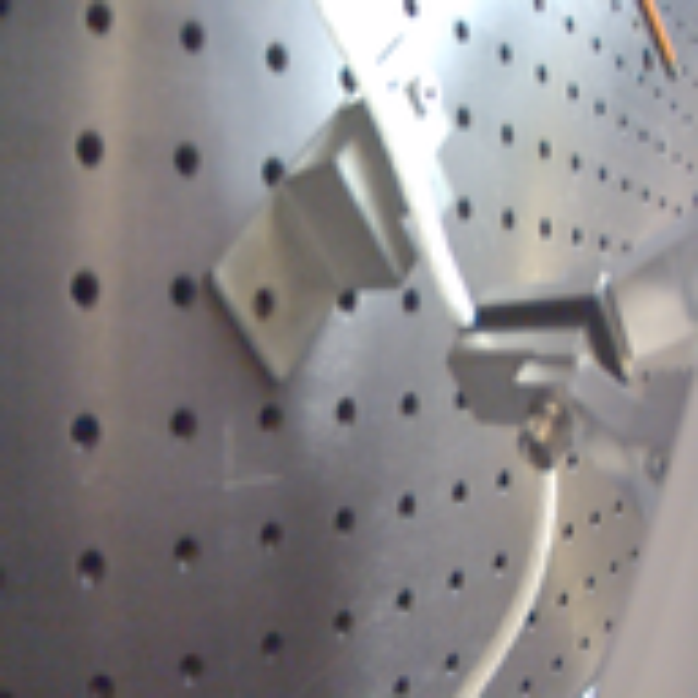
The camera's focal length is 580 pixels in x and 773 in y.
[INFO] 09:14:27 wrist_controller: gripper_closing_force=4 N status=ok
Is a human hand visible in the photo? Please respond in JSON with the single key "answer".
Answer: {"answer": "no"}
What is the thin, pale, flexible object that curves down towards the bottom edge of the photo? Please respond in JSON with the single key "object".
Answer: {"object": "cable"}
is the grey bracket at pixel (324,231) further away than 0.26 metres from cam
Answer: no
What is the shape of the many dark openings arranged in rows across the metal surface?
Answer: The openings are round.
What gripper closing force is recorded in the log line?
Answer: The recorded gripper closing force is 4 N.
